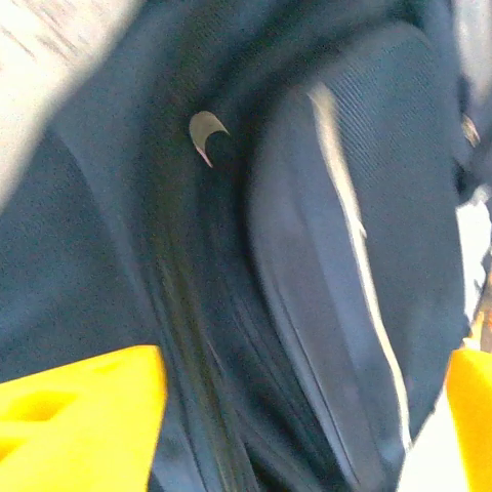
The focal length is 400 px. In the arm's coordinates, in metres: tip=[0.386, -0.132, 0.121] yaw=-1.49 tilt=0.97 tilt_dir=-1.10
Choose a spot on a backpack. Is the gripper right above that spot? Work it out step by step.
Backpack: pixel (322, 130)
Spot straight below the gripper: (94, 287)
Gap right in the image ≈ 0.059 m
Gap up in the image ≈ 0.060 m
Image right, in the arm's axes = (cos(yaw), sin(yaw)) = (cos(-1.49), sin(-1.49)) = (0.081, -0.997)
Image up, in the arm's axes = (-sin(yaw), cos(yaw)) = (0.997, 0.081)
Move = gap right × image right + gap up × image up = 0.059 × (0.081, -0.997) + 0.060 × (0.997, 0.081) = (0.065, -0.054) m
New position = tip + move = (0.386, -0.132) + (0.065, -0.054) = (0.451, -0.186) m
Distance to move = √(0.065² + (-0.054)²) = 0.085 m
Lined up (within 0.02 m)? 0.085 ≥ 0.02, so no
